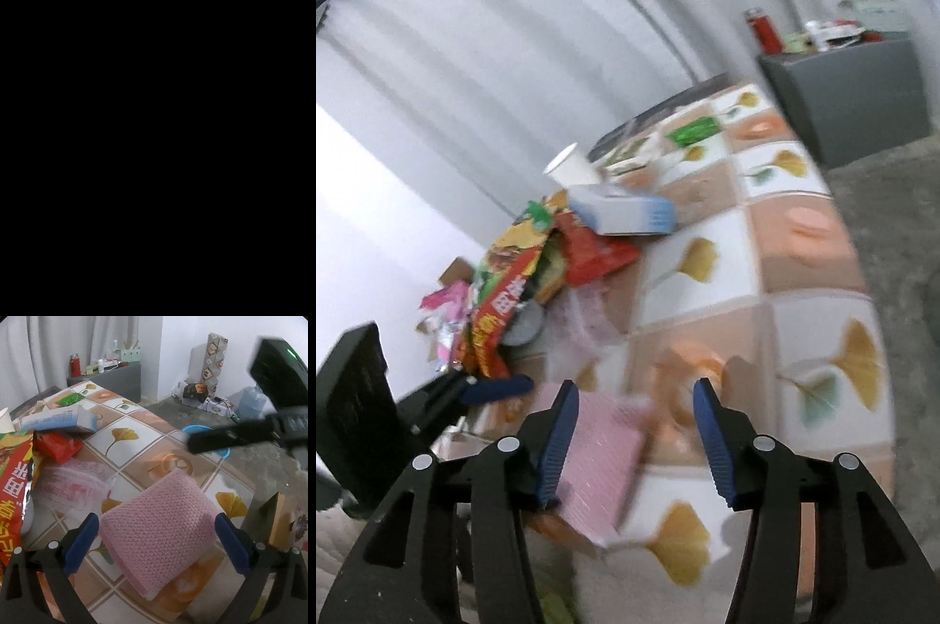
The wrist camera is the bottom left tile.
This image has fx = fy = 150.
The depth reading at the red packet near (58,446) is 164 millimeters.
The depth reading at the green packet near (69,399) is 316 millimeters.
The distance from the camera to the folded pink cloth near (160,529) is 110 millimeters.
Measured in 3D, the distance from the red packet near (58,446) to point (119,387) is 1066 millimeters.
